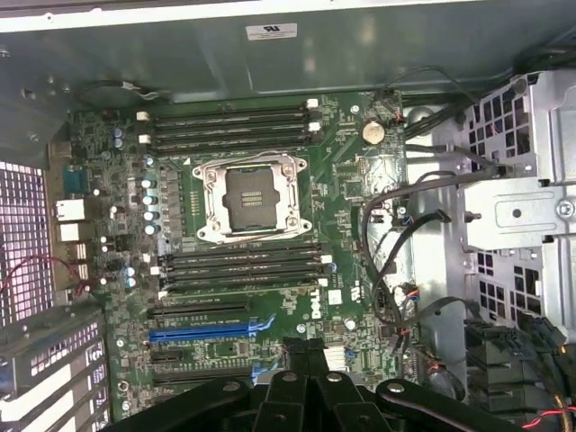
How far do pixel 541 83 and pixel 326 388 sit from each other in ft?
0.874

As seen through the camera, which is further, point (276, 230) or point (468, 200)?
point (276, 230)

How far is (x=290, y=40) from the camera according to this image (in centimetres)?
22.2

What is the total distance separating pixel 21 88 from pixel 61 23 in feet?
0.260

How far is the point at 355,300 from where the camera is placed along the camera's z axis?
0.322 m

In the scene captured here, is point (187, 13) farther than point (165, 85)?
No

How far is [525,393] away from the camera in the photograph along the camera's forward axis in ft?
0.821

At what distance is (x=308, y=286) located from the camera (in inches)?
12.57

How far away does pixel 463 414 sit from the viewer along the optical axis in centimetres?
8.7

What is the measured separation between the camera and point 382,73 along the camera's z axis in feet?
0.950

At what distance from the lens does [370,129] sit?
31.8 centimetres

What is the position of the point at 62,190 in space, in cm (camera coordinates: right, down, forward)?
(-19.2, -2.6, 30.0)

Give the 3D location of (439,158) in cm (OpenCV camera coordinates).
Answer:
(14.6, -5.9, 33.9)

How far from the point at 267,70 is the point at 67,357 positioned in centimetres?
26.4

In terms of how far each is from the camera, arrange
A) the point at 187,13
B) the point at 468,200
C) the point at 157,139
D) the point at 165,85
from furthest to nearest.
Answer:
1. the point at 157,139
2. the point at 165,85
3. the point at 468,200
4. the point at 187,13

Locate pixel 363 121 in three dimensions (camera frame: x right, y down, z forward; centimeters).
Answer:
(6.9, -8.9, 32.2)

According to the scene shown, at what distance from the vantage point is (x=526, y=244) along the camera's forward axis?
24.3cm

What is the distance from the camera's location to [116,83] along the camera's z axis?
10.46 inches

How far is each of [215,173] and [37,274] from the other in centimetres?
15.9

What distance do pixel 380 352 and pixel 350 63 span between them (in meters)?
0.249

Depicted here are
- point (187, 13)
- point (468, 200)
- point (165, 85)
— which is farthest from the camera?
point (165, 85)

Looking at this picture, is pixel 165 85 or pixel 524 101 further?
pixel 165 85

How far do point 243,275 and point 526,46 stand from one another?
28.3cm
